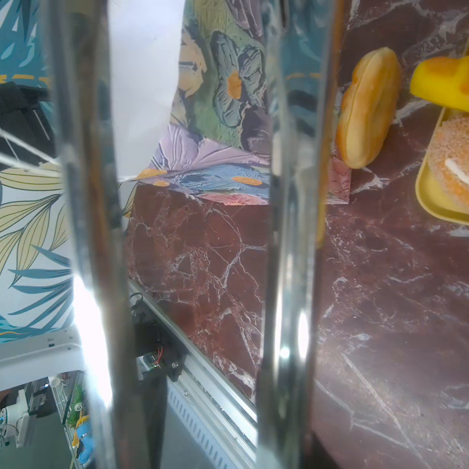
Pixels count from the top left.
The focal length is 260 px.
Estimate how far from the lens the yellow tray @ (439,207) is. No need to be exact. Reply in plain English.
The depth is 26 cm.
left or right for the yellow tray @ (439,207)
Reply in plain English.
Should be right.
